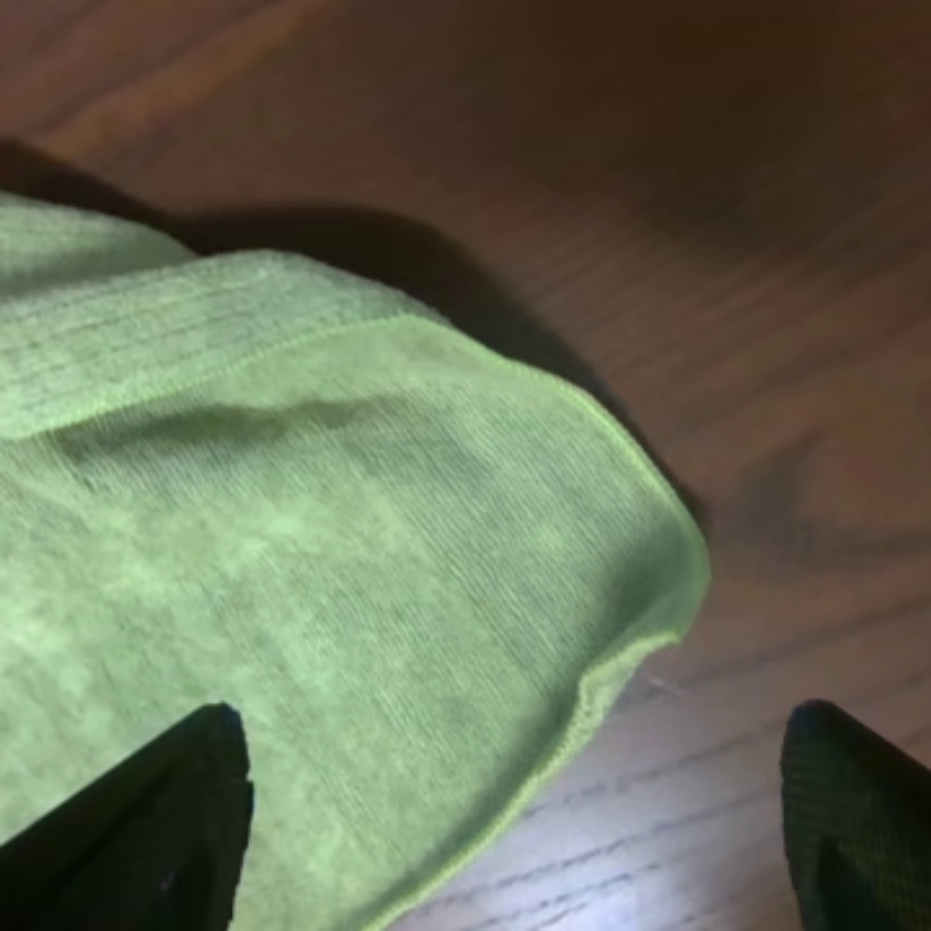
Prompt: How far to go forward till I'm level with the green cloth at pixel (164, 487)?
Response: Approx. 15.0 cm.

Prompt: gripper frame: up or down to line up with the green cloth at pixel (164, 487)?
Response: You'd move down.

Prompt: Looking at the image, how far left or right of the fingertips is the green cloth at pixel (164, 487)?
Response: Something like 10.2 cm to the left.

